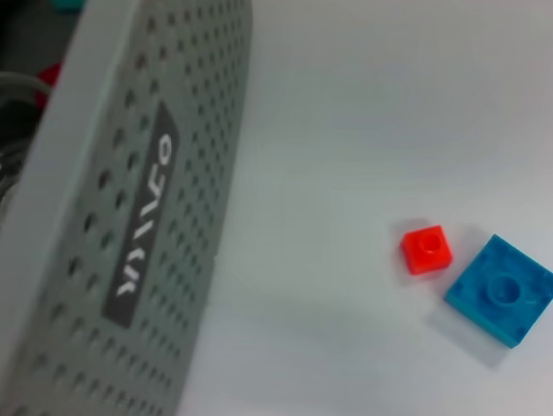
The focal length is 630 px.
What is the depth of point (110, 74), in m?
0.115
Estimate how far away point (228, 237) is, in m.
0.269
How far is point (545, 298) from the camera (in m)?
0.240
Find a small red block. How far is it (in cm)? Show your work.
Position in the image: (427, 251)
Opposite edges: (405, 256), (447, 243)
Apparent size = √((447 − 405)² + (256 − 243)²) = 44 px
Physical size ≈ 1.7 cm
Distance from the camera = focal length × physical size / apparent size = 630 × 1.7 / 44 = 24.3 cm
